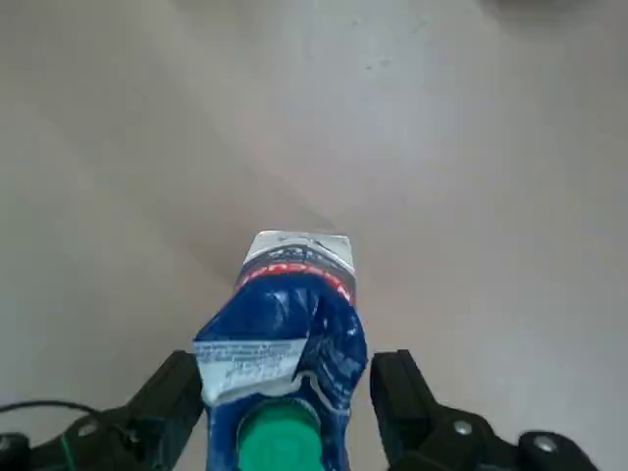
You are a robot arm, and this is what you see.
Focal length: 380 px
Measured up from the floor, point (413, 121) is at 0.0 centimetres.
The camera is 31.2 centimetres above the floor.
